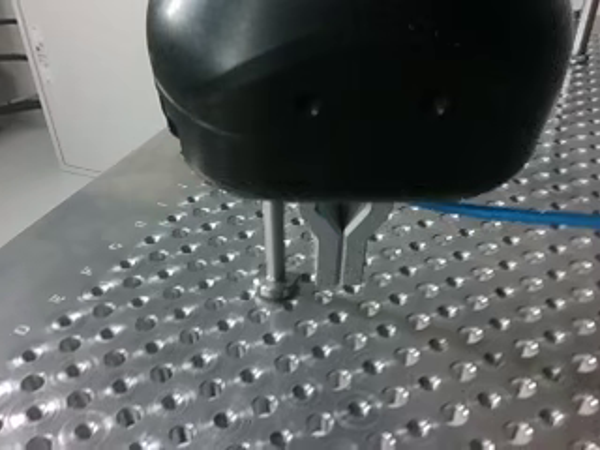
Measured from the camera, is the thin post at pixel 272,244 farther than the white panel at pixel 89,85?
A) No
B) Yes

A

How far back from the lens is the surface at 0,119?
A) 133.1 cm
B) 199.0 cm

B

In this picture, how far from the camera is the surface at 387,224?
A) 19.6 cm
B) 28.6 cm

B

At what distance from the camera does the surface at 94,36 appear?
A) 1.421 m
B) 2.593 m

A

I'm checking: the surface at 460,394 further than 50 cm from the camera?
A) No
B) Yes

A

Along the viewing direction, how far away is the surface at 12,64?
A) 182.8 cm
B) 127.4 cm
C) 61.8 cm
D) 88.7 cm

A

